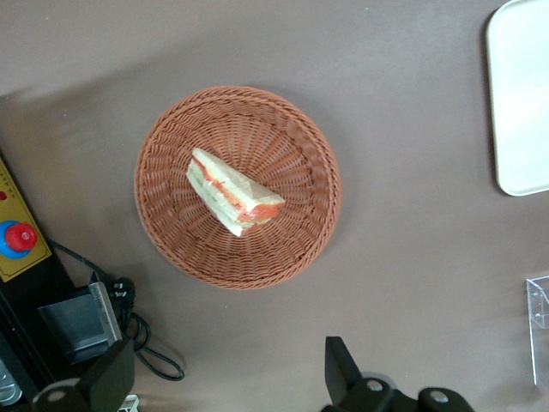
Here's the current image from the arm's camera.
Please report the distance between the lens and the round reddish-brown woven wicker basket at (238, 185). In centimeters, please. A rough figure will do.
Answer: About 42 cm.
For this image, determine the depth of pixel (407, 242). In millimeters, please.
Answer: About 533 mm.
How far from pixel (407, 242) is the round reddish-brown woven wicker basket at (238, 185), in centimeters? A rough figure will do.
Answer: About 29 cm.
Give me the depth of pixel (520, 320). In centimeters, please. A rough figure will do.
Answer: About 56 cm.
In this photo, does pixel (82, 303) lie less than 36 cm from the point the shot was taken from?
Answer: No.
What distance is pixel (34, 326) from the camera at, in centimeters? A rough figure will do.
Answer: About 50 cm.
